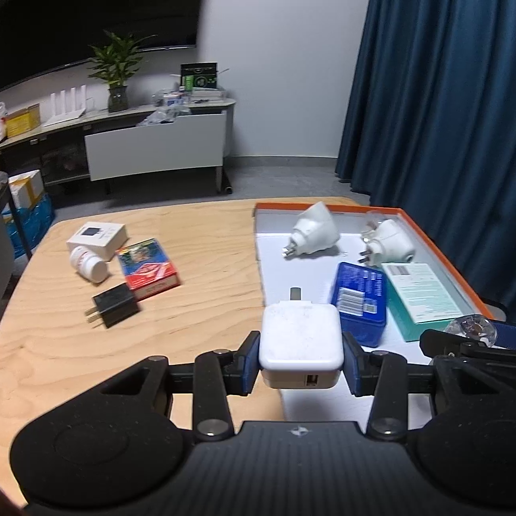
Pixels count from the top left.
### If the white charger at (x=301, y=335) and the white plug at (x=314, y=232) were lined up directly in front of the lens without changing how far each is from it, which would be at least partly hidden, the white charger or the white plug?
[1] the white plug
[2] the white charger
[1]

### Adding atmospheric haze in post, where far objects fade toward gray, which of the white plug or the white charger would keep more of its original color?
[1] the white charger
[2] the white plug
[1]

